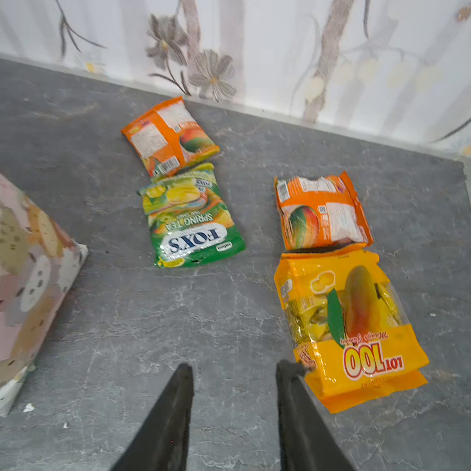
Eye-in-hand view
1. If the gripper always grabs whichever remaining object is closest to the camera, would it grab the yellow packet @ [352, 326] later than the back packet @ [168, 136]?
A. no B. yes
A
2. If the camera were centred on the back packet @ [168, 136] and should pan to centre the yellow packet @ [352, 326], which pan direction would be an error, right or left?
A. left B. right
A
3. Pulling the crumpled packet @ [322, 212] to centre it in the picture: is the trailing edge its left or right side?
A. right B. left
A
4. Moving sideways, through which edge could the yellow packet @ [352, 326] leave the frame only after the longer trip: left or right?
A. left B. right
A
5. Suppose this picture is shown in an ordinary, unmirrored preview. Does the back packet @ [168, 136] appear on the left or right side of the crumpled packet @ [322, 212]?
A. left B. right
A
